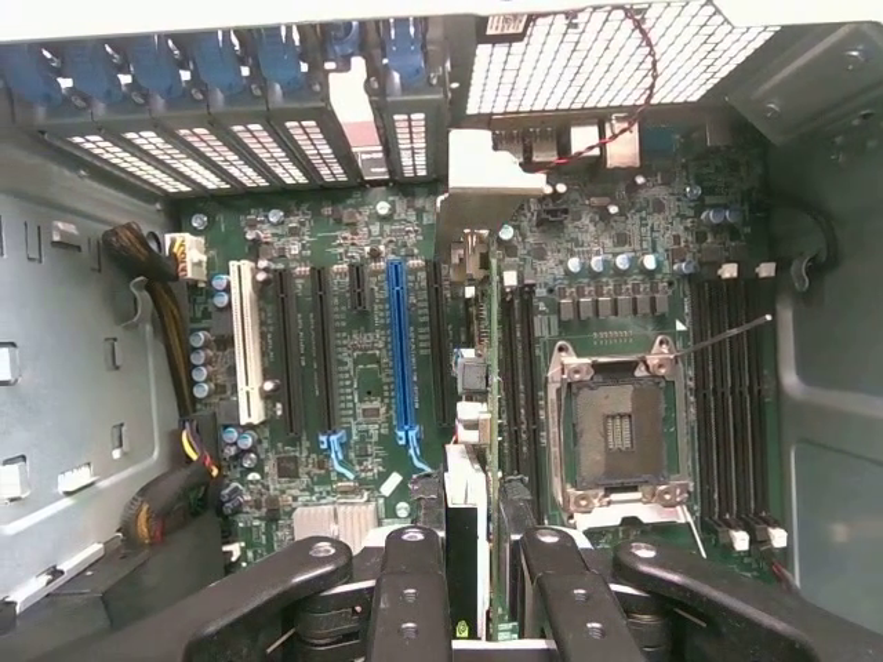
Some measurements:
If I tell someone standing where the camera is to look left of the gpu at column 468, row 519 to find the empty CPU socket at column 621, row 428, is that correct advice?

no

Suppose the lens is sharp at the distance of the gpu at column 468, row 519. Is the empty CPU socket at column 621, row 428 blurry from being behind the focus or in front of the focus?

behind the focus

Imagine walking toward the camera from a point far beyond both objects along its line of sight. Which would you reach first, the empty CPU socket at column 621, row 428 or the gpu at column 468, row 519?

the empty CPU socket

